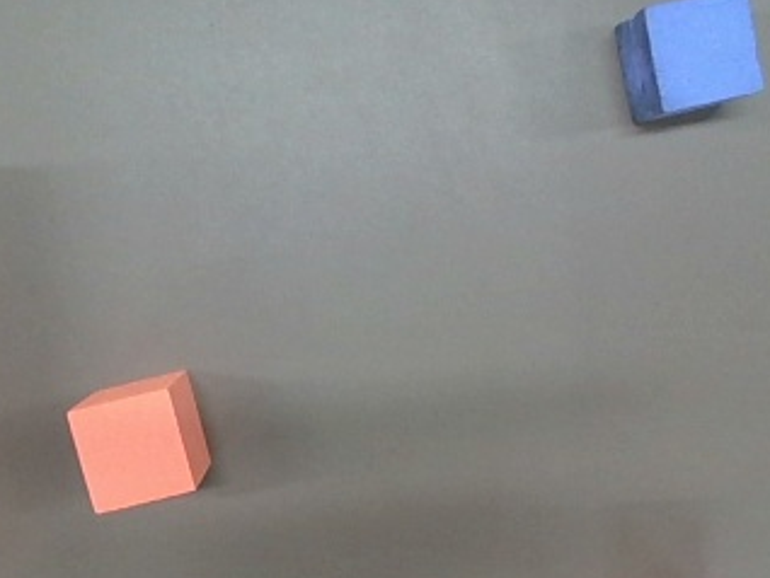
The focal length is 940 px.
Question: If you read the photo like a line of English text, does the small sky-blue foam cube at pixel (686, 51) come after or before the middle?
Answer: after

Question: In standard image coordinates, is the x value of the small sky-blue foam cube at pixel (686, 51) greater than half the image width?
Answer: yes

